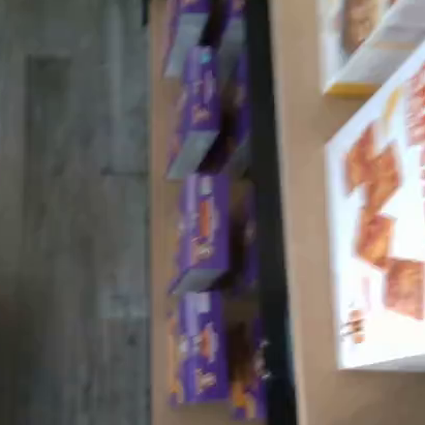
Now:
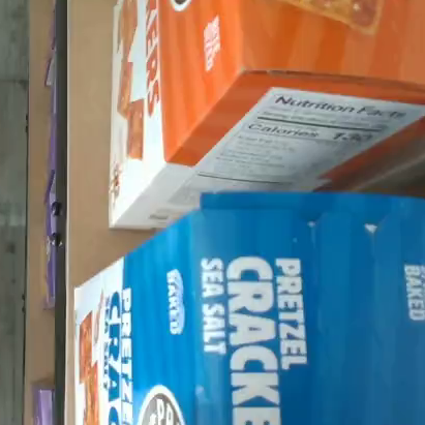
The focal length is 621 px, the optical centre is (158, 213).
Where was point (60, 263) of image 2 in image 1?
[277, 398]
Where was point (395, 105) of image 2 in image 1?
out of view
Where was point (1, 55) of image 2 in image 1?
[121, 152]
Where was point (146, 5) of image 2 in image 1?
[420, 171]
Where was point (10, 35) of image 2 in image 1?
[129, 133]
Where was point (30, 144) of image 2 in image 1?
[152, 238]
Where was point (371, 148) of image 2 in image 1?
out of view
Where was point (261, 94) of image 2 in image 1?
out of view
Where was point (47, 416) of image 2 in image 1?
out of view
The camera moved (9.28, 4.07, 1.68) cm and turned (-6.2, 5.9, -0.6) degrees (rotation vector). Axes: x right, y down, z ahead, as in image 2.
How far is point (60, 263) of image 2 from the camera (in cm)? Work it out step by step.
Same point in image 1: (277, 398)
Lens distortion: small
Corrected for the turn = (277, 398) rotated by (6.2, -5.9, 0.6) degrees = (208, 326)
Disparity in x = 208 − 60 = 148 px
Pixels from centre = 208 − 158 = 50 px
Depth = (focal length × move right − pixels from centre × move ahead) ÷ disparity = (621 × 9.28 − 50 × 1.68) ÷ 148 = (5762.88 − 84) ÷ 148 = 5678.88 ÷ 148 = 38.4 cm
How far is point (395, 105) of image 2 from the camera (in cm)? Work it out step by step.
Same point in image 1: out of view, so can't triangulate
Estimated depth ≈ 17.4 cm
